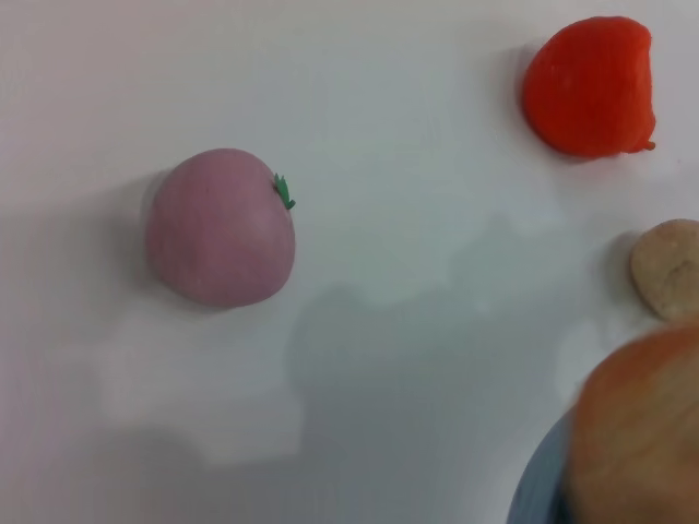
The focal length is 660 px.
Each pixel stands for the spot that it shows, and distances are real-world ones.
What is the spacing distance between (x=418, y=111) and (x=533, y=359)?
14.7cm

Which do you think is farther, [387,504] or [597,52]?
[597,52]

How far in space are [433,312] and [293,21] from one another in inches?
6.82

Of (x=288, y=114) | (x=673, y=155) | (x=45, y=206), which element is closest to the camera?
(x=45, y=206)

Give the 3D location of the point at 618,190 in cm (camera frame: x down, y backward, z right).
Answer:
(-4.6, -41.3, 17.0)

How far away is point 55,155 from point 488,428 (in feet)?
0.73

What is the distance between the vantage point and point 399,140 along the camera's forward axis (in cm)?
35.6

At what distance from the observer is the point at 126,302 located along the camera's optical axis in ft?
0.86

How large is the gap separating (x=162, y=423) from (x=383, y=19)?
26.0 centimetres

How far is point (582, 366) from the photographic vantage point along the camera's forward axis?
0.34 meters

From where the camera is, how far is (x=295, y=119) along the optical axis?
13.12 inches

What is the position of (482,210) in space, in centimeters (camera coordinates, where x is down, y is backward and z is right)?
(-3.0, -36.0, 7.6)

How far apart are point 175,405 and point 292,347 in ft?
0.18

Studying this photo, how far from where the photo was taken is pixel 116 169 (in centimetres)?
28.5

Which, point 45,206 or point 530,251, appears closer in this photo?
point 45,206

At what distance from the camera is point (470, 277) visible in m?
0.34

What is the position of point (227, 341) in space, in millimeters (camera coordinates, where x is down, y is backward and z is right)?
(31, -274, -47)

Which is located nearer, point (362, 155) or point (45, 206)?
point (45, 206)

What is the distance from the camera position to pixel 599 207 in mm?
400

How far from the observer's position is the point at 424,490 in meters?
0.28

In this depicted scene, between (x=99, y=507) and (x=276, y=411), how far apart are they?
0.07 meters

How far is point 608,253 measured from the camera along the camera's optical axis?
0.39m

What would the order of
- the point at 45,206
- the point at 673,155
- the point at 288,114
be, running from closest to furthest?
the point at 45,206
the point at 288,114
the point at 673,155
